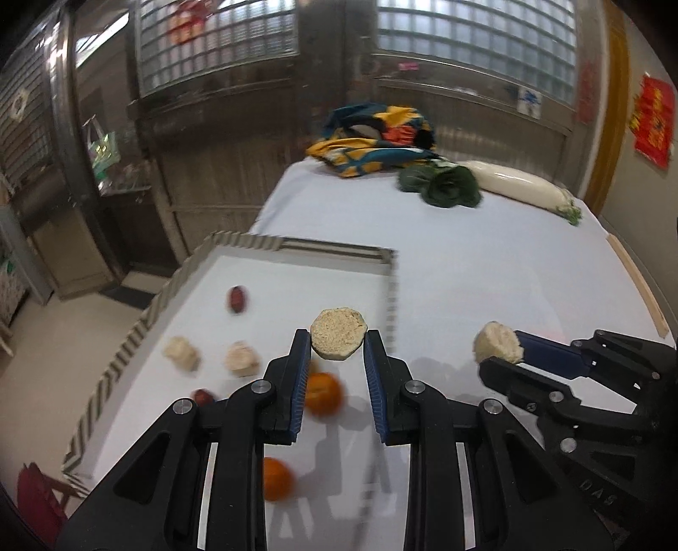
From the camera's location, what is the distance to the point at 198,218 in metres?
0.968

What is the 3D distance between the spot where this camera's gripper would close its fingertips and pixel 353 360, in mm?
91

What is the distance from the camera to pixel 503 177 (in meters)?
0.452

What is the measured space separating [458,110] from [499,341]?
0.694 metres

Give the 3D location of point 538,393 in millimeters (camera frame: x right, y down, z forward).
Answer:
(95, 54, 86)

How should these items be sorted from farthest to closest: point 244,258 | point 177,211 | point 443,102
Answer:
point 177,211
point 443,102
point 244,258

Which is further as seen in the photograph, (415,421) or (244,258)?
(244,258)

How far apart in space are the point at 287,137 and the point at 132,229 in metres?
1.242

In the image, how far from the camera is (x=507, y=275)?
294 mm

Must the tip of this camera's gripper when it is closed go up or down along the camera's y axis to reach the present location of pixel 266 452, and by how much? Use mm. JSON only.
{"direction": "down", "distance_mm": 92}

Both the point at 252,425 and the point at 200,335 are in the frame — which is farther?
the point at 200,335

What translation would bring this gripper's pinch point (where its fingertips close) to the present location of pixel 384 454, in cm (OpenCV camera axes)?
(3.5, 9.2, 2.3)

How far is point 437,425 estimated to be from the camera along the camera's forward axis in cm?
6.2

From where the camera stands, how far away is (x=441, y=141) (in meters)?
0.625

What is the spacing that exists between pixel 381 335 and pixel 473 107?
0.681 meters

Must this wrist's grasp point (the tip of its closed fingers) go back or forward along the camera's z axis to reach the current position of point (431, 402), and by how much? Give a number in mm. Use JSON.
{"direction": "back", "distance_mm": 59}

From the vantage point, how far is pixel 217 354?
21.4 cm

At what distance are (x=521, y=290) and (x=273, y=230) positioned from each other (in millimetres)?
352

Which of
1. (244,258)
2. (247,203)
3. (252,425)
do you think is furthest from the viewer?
(247,203)

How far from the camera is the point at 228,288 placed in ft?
0.914

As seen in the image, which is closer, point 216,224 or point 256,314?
point 256,314

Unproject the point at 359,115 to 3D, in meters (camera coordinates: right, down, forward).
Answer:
(0.058, -0.399, 0.554)

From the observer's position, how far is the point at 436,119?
584 mm

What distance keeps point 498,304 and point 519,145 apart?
62.9 cm

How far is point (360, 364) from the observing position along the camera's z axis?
8.28 inches

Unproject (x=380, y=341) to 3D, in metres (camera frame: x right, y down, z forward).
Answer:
(0.019, 0.028, 0.111)

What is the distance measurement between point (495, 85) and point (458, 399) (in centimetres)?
74.8
